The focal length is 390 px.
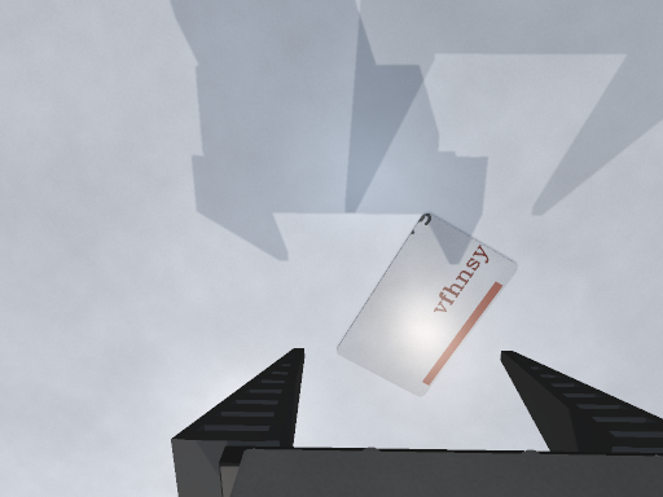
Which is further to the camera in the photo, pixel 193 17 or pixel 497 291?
pixel 497 291

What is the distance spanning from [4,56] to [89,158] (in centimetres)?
5.4

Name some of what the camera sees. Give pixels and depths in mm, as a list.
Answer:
- card (426, 306): 193 mm

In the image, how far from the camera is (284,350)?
20.4 cm

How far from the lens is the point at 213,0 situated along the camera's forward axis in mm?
162

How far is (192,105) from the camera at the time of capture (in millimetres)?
173

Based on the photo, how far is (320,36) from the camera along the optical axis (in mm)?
164

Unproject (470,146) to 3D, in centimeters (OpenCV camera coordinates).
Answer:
(6.2, -4.5, 17.3)

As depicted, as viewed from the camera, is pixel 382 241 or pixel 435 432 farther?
pixel 435 432

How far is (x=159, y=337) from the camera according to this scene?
8.05 inches

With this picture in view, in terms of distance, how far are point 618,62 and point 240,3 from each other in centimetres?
16.0

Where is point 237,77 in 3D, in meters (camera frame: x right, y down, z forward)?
(-0.041, -0.075, 0.169)

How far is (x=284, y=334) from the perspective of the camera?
201 millimetres

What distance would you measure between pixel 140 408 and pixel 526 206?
228 millimetres

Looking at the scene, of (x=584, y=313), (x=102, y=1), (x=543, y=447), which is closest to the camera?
(x=102, y=1)

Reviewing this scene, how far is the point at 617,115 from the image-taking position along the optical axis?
168 mm

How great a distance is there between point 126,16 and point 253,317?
146 millimetres

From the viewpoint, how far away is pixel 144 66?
16.9 cm
